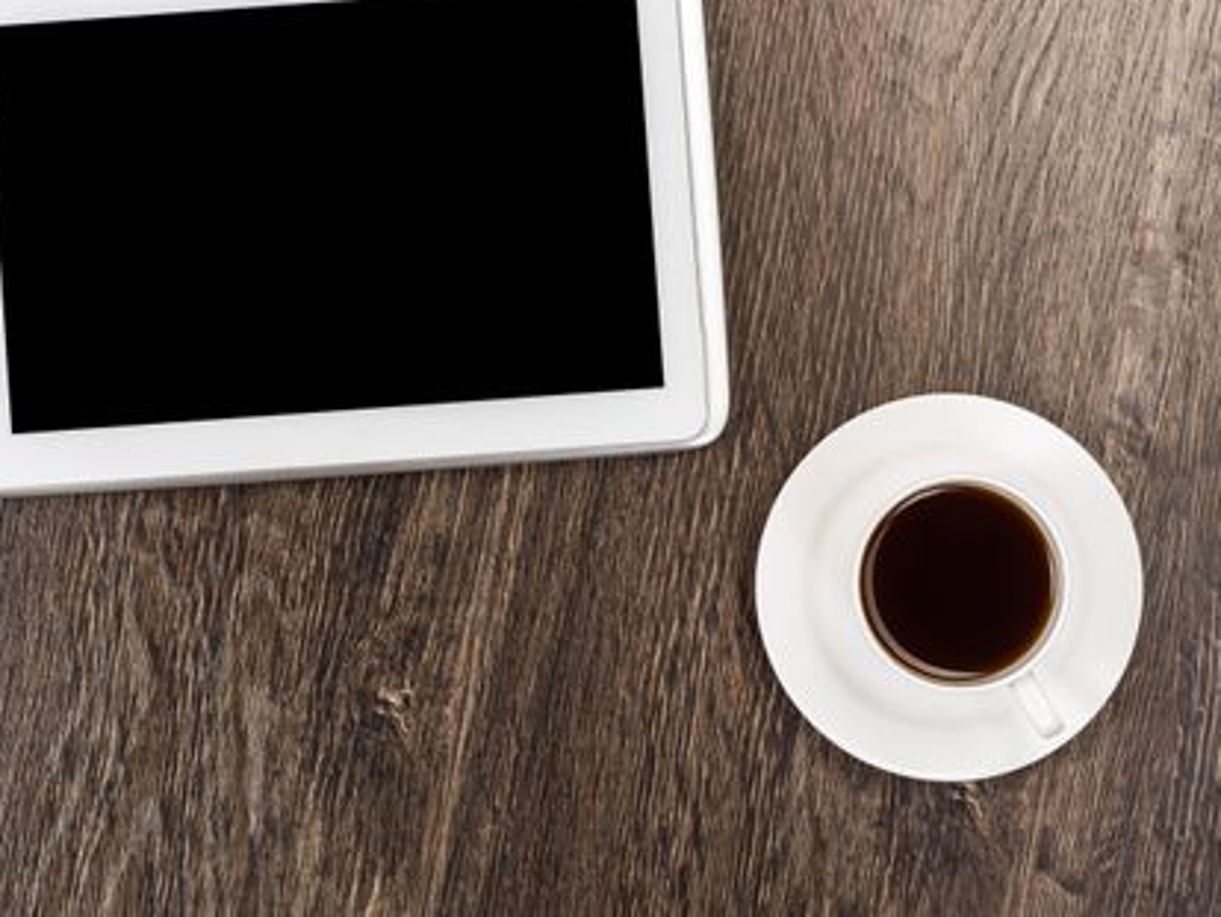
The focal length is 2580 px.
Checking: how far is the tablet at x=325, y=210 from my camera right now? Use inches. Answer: 33.5in or so.
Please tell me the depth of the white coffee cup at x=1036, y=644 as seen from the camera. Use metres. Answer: It's about 0.835m away.
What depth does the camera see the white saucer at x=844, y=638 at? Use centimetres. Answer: 84.9cm or so.
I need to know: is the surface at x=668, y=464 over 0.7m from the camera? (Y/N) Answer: Y
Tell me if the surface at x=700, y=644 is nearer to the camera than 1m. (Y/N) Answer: Y
